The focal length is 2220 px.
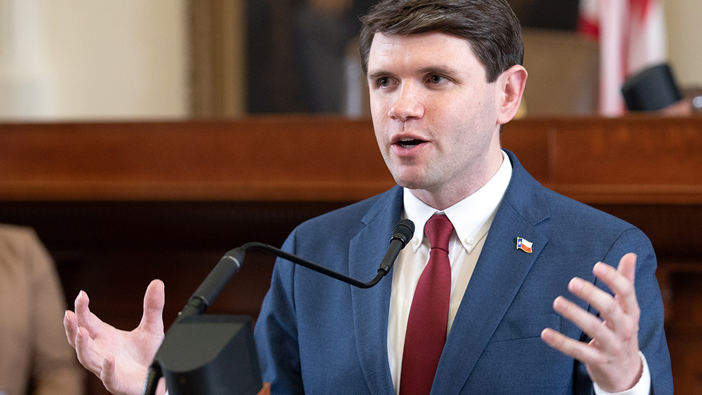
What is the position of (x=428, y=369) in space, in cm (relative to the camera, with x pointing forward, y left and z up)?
(324, -11, -25)

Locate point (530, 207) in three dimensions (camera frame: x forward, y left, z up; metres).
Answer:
(3.40, -0.28, -0.01)

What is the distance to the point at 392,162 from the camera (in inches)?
124

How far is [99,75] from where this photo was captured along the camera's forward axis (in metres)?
12.9

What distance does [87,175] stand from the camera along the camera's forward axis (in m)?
5.87

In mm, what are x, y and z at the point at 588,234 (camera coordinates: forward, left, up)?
(3316, -356, -55)

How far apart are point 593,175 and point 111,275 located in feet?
5.08

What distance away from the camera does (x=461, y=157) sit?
3192 mm

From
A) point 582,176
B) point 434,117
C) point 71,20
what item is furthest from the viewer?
point 71,20

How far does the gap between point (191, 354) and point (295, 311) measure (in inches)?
45.5

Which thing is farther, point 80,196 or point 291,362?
point 80,196

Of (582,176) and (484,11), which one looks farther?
(582,176)

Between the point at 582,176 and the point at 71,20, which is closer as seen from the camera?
the point at 582,176

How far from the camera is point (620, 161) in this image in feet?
17.3

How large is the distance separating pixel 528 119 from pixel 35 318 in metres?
1.32

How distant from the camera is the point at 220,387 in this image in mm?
2335

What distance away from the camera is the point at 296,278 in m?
3.52

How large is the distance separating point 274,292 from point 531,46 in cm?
483

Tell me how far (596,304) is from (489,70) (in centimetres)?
82

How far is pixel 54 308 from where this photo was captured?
5594mm

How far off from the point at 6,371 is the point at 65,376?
0.69 feet

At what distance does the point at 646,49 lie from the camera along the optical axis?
10.8 m

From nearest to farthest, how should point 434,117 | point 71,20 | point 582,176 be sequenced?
point 434,117, point 582,176, point 71,20
